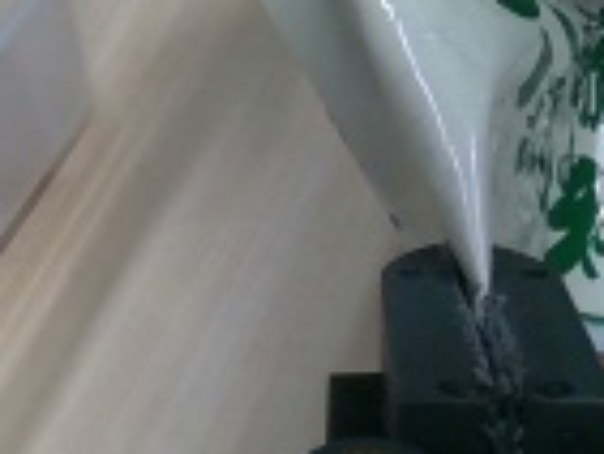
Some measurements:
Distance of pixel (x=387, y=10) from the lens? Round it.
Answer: 0.11m
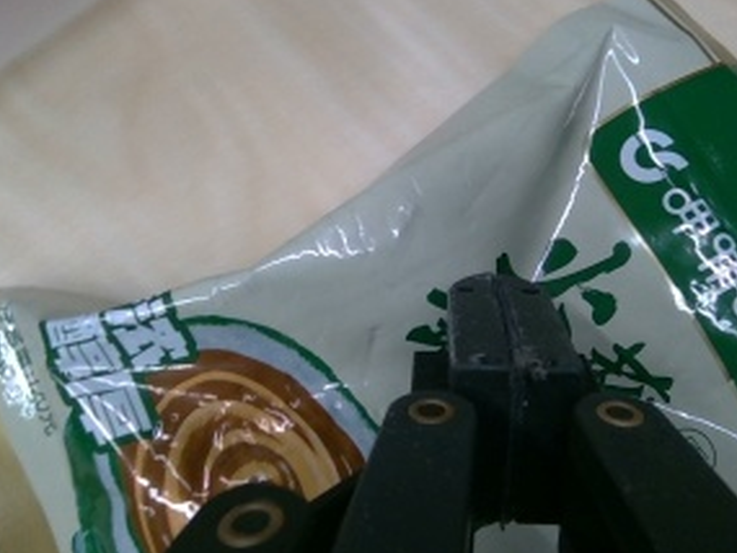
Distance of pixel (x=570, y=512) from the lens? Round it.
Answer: 0.07m
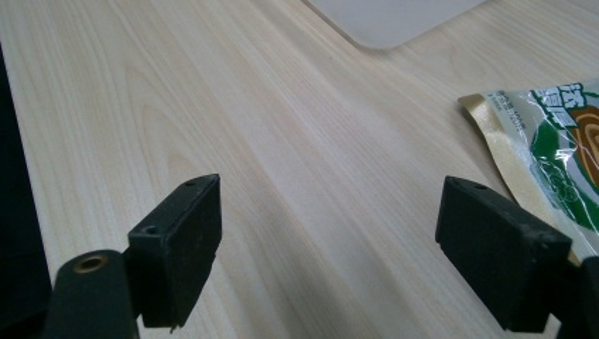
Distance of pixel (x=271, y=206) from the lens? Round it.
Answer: 0.15m
